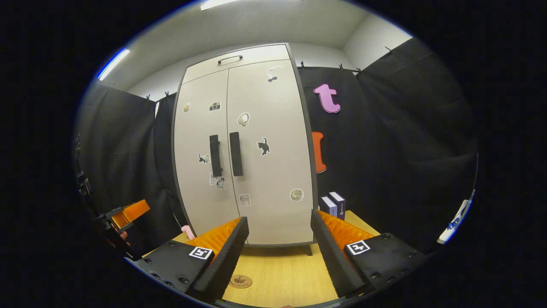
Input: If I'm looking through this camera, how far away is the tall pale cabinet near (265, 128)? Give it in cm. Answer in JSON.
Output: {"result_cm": 40.7}
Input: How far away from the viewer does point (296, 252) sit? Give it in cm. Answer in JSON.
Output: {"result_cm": 55.9}
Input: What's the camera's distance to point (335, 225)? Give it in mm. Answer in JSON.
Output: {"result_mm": 100}
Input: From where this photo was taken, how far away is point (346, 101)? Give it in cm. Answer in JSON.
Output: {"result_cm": 89.3}
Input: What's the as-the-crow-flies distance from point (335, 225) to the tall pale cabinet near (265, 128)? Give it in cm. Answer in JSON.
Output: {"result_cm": 36.0}
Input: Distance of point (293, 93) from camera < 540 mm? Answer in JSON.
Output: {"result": true}
